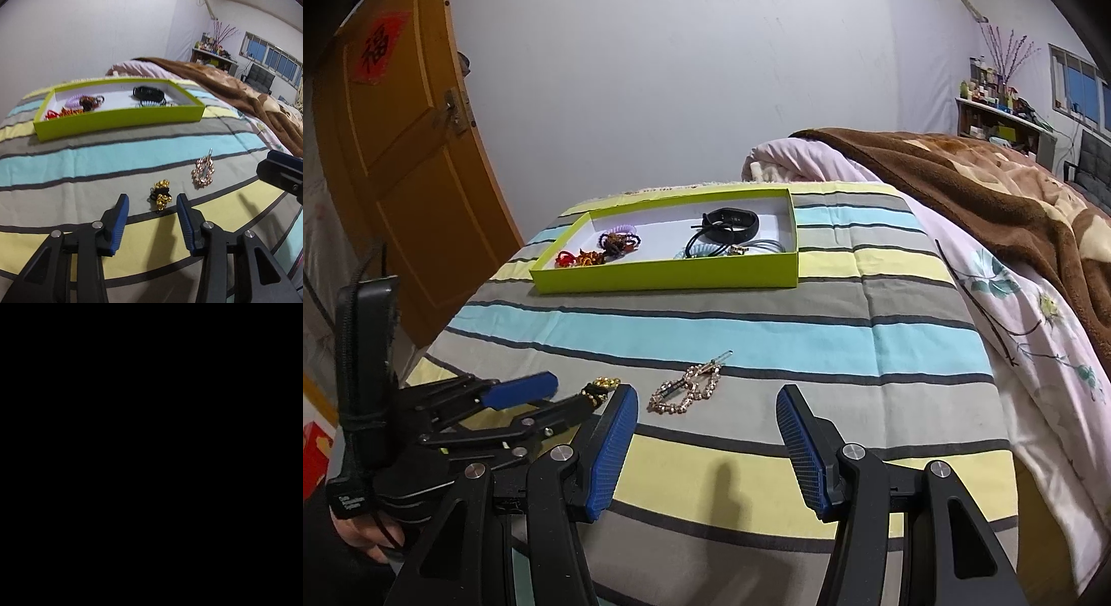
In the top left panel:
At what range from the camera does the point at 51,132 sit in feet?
0.531

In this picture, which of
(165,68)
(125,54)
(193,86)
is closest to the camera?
(193,86)

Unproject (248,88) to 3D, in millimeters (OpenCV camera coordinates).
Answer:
(736, -497, 832)

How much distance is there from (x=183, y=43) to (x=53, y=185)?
236.1 centimetres

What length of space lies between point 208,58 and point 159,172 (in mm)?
2665

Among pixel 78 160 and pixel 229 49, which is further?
pixel 229 49

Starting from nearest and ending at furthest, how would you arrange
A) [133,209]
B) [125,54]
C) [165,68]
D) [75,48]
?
1. [133,209]
2. [165,68]
3. [75,48]
4. [125,54]

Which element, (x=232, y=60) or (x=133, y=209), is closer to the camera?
(x=133, y=209)

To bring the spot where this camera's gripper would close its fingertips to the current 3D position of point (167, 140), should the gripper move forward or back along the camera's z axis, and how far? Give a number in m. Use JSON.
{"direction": "forward", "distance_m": 0.075}

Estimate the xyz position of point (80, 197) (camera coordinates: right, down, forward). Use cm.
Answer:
(-6.9, 4.3, 12.2)

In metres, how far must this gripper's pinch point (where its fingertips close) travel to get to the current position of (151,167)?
0.042

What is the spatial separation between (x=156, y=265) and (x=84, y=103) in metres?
0.245

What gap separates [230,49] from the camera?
69.85 inches

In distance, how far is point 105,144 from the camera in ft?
0.585

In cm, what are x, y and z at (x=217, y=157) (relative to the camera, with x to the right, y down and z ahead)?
(9.7, 0.8, 19.4)

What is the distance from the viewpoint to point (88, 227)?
69 millimetres

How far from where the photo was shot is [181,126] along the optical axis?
0.771 feet

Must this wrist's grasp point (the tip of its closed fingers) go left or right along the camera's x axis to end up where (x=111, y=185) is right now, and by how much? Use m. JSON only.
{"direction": "left", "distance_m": 0.041}

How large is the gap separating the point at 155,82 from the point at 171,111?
156 mm

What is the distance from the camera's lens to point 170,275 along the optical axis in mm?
81

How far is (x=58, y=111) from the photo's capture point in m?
0.226

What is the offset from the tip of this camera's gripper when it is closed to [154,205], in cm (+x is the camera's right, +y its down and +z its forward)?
(0.3, 0.9, 0.2)

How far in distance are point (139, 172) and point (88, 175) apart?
0.182 feet

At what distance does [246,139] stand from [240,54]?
2624 millimetres

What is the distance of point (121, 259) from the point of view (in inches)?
3.48

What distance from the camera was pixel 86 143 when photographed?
0.175 metres

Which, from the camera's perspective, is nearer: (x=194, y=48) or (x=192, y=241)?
(x=192, y=241)
